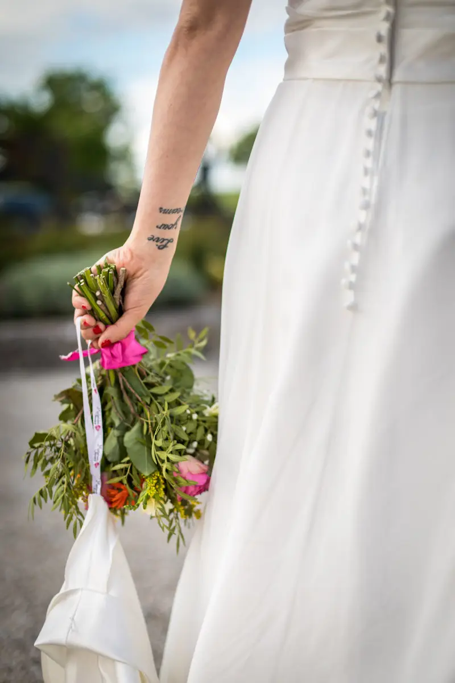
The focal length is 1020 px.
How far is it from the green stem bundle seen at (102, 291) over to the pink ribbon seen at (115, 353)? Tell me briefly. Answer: Best guess: 81 millimetres.
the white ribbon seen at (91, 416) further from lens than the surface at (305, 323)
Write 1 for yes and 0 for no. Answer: 1
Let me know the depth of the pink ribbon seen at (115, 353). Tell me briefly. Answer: Close to 1121 millimetres.
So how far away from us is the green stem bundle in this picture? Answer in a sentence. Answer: The camera is 1075 millimetres from the green stem bundle.
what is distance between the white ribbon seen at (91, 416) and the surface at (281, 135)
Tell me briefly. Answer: About 387 millimetres, straight-line.
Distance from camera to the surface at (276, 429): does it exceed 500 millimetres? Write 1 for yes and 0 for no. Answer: 1
